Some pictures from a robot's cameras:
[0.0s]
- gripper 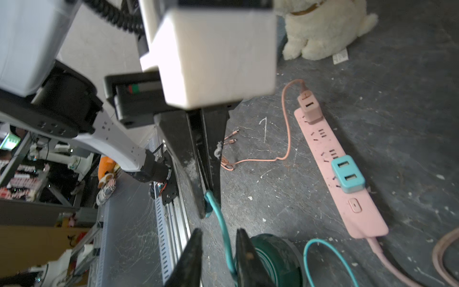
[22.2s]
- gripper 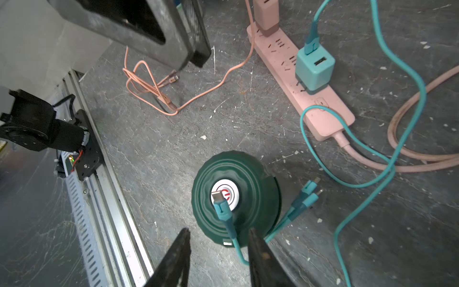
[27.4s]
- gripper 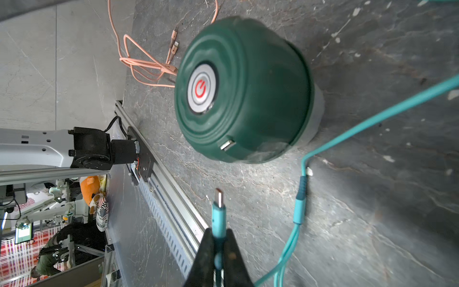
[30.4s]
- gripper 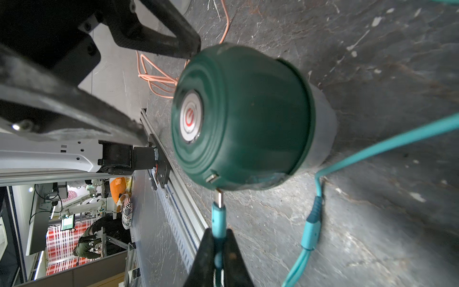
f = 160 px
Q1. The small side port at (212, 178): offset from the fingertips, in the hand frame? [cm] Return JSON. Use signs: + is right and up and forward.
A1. {"right_cm": -0.5, "up_cm": 3.8, "forward_cm": 0.1}

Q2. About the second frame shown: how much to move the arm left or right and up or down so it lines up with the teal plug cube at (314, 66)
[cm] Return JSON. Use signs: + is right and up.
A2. {"right_cm": 10.5, "up_cm": 7.9}

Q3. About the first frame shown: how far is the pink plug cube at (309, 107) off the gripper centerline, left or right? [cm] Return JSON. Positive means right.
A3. {"right_cm": 15.6}

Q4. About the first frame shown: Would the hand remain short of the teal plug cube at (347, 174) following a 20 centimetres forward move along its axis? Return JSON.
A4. {"value": false}

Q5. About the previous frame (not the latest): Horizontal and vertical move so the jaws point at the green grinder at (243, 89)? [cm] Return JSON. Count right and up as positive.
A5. {"right_cm": 1.0, "up_cm": 7.5}

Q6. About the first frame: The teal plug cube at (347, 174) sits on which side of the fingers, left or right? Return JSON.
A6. {"value": "right"}

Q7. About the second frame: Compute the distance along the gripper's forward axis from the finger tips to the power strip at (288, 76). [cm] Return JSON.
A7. {"value_cm": 19.5}

